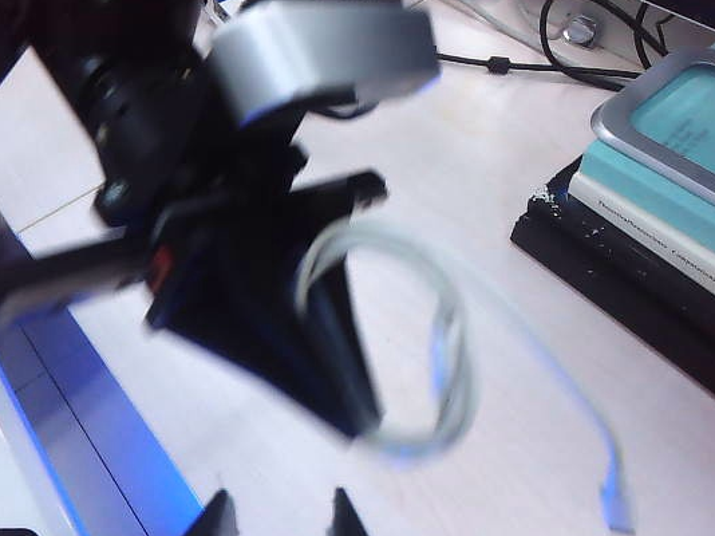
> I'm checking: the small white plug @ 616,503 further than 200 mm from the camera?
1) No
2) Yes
2
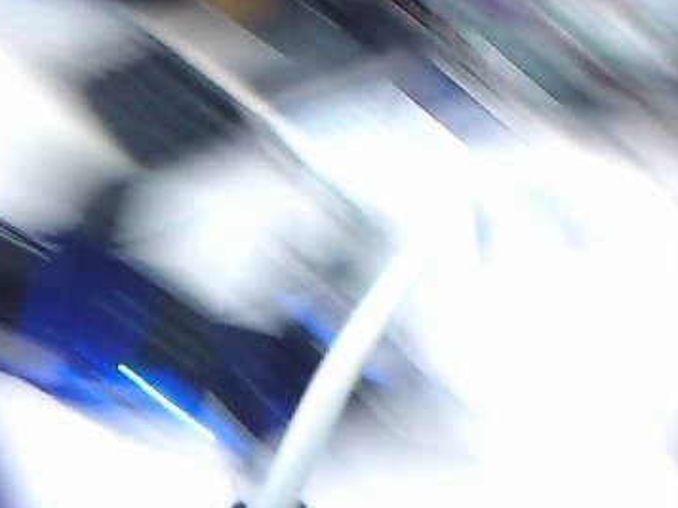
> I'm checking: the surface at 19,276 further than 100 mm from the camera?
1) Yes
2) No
1
